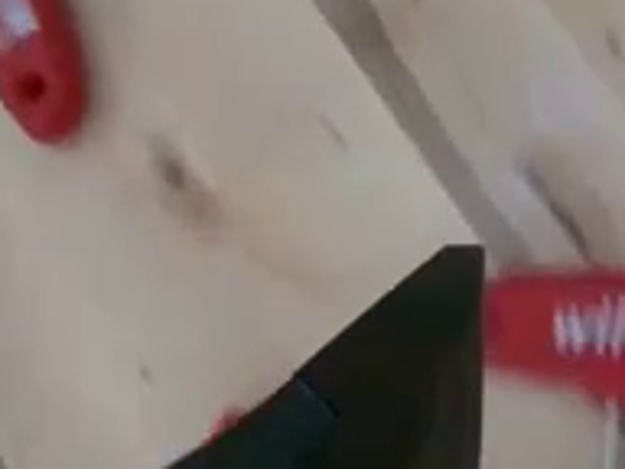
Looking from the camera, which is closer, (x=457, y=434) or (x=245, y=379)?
(x=457, y=434)

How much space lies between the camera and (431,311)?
0.088 meters

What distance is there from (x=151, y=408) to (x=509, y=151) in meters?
0.099

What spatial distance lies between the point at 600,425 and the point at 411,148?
7.4cm

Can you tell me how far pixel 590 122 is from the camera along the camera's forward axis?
0.232 meters

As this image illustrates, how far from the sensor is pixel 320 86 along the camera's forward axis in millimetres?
253

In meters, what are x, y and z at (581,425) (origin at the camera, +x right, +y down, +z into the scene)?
(0.057, 0.040, 0.223)

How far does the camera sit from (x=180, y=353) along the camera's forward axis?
25.2 centimetres

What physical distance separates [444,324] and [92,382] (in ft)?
0.605

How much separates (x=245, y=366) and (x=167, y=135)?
5.9cm

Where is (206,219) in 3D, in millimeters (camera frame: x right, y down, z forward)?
(-23, -4, 256)

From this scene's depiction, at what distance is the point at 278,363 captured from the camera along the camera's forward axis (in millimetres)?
245

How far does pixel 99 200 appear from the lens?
0.868ft

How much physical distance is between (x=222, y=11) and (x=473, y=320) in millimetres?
189

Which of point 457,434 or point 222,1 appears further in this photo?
point 222,1

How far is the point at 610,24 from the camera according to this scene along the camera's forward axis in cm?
23.4

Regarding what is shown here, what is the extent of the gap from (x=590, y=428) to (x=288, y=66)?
0.109m

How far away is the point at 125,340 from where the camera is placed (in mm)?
257

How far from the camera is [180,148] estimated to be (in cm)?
26.1

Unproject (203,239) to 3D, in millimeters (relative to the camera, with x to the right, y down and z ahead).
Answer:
(-24, 0, 255)
